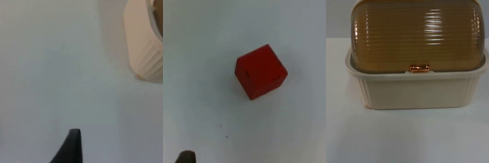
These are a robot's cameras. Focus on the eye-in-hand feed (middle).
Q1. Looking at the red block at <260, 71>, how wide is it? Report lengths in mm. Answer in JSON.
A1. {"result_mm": 66}

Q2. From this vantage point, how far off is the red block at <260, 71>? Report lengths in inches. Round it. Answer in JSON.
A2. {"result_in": 14}

